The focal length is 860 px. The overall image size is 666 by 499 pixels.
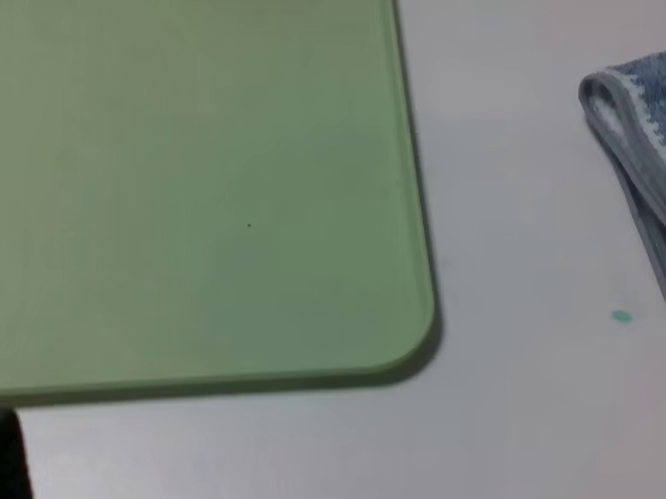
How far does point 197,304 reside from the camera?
409mm

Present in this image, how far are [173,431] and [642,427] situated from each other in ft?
0.668

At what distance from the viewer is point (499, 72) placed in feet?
1.622

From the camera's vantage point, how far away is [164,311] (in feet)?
1.332

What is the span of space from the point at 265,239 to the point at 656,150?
0.634 ft

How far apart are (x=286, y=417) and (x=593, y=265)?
0.168 m

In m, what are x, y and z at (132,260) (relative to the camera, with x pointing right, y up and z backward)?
(-0.099, -0.006, -0.422)

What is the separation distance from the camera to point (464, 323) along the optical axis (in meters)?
0.405

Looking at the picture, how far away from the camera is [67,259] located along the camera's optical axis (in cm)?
42.2

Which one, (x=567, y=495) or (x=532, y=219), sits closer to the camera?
(x=567, y=495)

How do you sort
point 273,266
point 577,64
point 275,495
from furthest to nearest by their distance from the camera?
point 577,64, point 273,266, point 275,495

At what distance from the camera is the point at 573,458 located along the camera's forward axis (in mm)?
369

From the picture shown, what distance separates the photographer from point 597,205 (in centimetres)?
44.3

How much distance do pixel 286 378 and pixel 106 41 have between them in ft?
0.799

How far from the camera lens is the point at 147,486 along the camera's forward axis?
1.186ft

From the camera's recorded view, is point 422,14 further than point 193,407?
Yes

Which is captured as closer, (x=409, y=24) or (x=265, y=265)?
(x=265, y=265)

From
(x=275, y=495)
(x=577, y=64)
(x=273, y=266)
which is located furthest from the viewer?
(x=577, y=64)

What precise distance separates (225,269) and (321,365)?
0.230 ft

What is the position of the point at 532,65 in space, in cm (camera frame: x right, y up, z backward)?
(11.5, 10.6, -49.7)

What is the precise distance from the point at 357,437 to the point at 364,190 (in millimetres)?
134

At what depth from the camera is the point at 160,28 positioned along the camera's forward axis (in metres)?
0.510

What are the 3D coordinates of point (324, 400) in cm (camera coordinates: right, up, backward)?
(-0.4, -6.7, -38.3)
